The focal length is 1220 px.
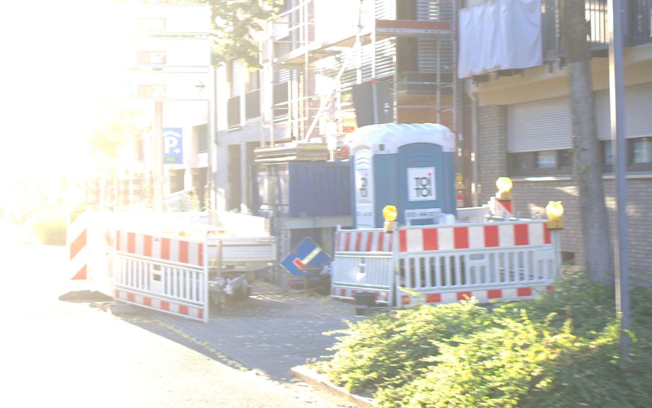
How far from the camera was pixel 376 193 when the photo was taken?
53.7 feet

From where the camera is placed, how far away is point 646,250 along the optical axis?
1782 centimetres

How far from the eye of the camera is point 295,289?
18337mm

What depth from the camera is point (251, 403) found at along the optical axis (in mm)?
8896

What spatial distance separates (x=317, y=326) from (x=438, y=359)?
5364mm

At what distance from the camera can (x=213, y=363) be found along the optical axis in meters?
11.0

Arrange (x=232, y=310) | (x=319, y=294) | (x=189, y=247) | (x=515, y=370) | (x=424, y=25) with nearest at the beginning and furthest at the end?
1. (x=515, y=370)
2. (x=189, y=247)
3. (x=232, y=310)
4. (x=319, y=294)
5. (x=424, y=25)

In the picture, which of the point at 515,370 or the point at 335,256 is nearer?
the point at 515,370

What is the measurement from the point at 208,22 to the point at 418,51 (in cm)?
453

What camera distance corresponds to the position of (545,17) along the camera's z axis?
19.7 meters

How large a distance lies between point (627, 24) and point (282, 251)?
7.18 metres

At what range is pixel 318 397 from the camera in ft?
29.9

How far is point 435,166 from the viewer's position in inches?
634

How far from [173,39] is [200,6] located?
0.75 meters

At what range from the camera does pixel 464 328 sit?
27.9 ft

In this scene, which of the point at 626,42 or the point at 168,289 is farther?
the point at 626,42

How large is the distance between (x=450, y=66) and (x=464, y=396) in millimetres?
16721

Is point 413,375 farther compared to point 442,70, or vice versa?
point 442,70

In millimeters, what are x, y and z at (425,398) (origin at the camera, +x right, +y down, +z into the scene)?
(644, 1254, 7960)

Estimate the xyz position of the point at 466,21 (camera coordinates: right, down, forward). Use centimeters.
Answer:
(260, -335, 2262)

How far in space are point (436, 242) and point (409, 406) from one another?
639 cm

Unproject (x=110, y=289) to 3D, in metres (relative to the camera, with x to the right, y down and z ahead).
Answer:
(-2.98, 1.17, 16.92)

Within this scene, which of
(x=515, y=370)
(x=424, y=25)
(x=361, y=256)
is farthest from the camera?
(x=424, y=25)
